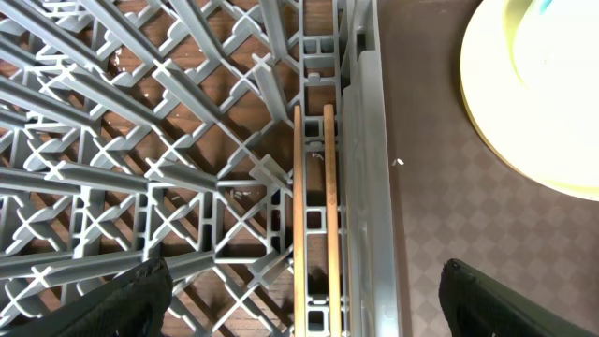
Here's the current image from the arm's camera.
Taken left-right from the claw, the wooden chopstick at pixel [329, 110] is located 2.1cm to the right.
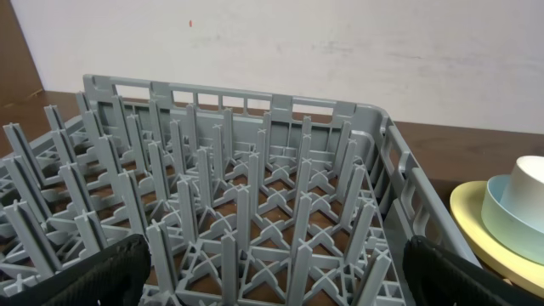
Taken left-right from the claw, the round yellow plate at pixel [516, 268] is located 25.4cm to the right.
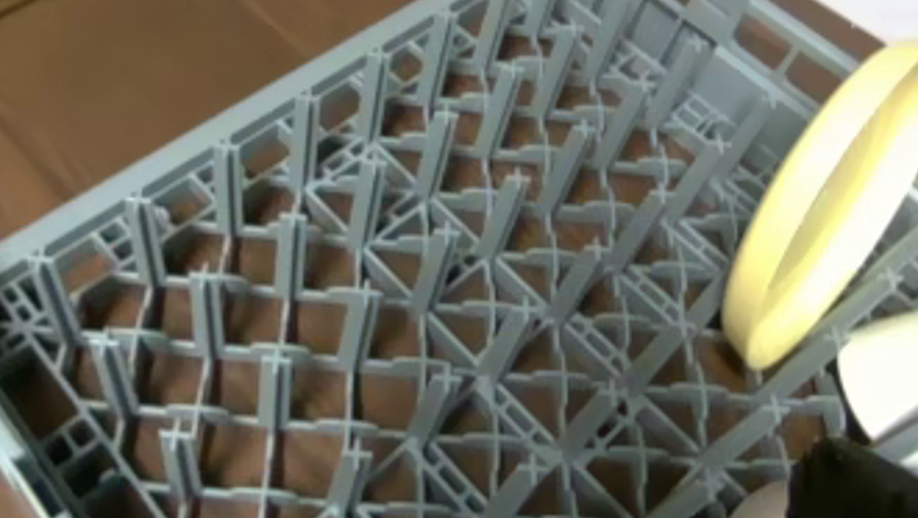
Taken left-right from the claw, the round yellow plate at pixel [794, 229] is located 19.3cm to the right.
